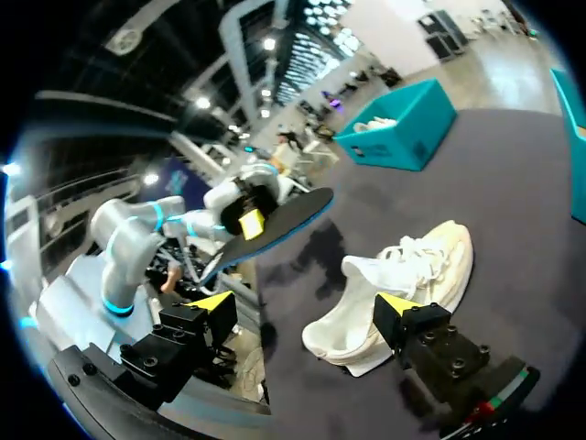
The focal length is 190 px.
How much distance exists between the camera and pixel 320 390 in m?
0.253

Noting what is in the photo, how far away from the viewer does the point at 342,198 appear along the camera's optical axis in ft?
2.170

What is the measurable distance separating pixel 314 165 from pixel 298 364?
4.047 metres

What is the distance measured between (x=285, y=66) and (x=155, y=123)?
16.824 ft

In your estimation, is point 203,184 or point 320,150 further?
point 320,150

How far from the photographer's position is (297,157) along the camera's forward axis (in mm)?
3104

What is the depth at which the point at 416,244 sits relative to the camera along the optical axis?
22.3 cm

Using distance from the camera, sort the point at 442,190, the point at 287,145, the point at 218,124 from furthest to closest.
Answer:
1. the point at 218,124
2. the point at 287,145
3. the point at 442,190

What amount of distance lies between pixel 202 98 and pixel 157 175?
18.854 ft

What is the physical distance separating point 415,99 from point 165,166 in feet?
6.654

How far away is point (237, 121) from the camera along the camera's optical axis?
6.388 meters

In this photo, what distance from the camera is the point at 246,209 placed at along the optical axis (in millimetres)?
266

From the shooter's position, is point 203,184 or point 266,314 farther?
point 203,184

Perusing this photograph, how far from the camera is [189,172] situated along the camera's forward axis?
5.251 feet

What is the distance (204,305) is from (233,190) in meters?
0.267

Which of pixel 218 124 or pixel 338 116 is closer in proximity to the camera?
pixel 338 116

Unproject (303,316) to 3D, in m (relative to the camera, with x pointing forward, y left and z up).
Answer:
(0.430, 0.005, -0.220)

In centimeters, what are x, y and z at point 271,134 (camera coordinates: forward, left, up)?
(658.0, 128.1, 341.1)

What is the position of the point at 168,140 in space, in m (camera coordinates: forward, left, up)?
(5.174, 4.989, 3.069)

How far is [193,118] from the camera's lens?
213.76 inches

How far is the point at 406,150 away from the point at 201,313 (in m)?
0.500

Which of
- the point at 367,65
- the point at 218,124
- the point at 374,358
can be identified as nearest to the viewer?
the point at 374,358

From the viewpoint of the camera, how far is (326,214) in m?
0.678
